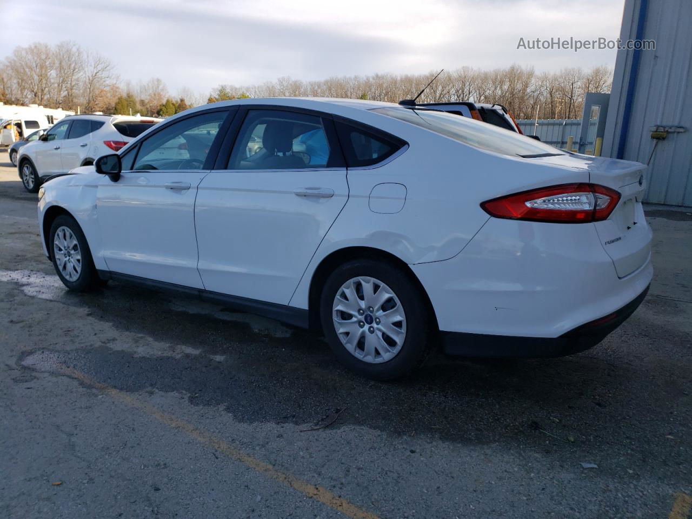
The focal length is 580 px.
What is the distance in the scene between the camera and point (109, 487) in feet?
8.34

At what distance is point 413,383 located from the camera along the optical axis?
357 cm

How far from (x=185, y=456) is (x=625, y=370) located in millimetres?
2798

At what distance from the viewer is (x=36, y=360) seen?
389cm

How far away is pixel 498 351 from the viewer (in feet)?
10.1

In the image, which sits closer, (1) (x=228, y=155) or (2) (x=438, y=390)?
(2) (x=438, y=390)

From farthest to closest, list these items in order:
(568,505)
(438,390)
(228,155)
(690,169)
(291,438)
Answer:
(690,169) → (228,155) → (438,390) → (291,438) → (568,505)

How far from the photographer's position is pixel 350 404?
331 cm

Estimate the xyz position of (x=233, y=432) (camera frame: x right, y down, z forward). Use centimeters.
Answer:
(-59, 90, 301)

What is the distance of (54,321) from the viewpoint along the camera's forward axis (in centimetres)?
465

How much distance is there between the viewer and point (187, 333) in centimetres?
448

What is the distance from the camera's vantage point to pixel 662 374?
373 cm

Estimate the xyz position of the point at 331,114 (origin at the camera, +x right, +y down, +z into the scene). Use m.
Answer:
(-0.10, -0.93, 3.71)

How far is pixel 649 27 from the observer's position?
1171cm

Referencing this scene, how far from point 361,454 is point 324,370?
1.02 metres

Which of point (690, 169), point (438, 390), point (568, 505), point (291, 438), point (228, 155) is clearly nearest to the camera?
point (568, 505)

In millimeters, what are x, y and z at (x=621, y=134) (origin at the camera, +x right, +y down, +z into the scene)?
(5970, -2707, 12508)

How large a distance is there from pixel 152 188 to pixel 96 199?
0.76 meters

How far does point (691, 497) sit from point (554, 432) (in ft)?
2.22

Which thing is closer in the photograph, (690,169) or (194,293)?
(194,293)

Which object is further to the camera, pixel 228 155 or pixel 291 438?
pixel 228 155

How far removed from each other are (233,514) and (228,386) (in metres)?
1.23

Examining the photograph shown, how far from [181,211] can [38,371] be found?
1419mm
